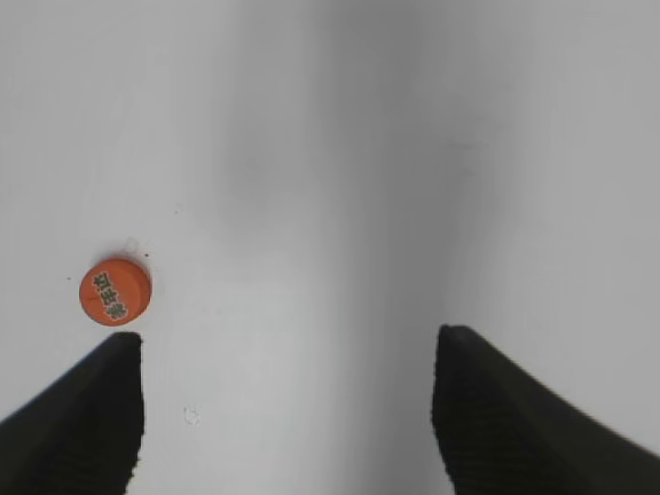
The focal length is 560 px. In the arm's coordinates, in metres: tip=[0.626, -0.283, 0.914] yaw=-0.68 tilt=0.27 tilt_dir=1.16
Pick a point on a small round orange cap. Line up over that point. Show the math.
Small round orange cap: at (116, 287)
Going straight down, the gripper lands at: (307, 261)
Gap right in the picture ≈ -0.084 m
Gap up in the picture ≈ -0.010 m
Picture right, in the arm's axes = (cos(yaw), sin(yaw)) = (cos(-0.68), sin(-0.68)) = (0.778, -0.629)
Picture up, in the arm's axes = (-sin(yaw), cos(yaw)) = (0.629, 0.778)
Move = gap right · picture right + gap up · picture up = -0.084 · (0.778, -0.629) + (-0.010) · (0.629, 0.778) = (-0.072, 0.045) m
Goal = tip + move = (0.626, -0.283) + (-0.072, 0.045) = (0.554, -0.238) m
Distance to move = √((-0.072)² + 0.045²) = 0.085 m
Lined up to begin with (within 0.02 m)? 0.085 ≥ 0.02, so no
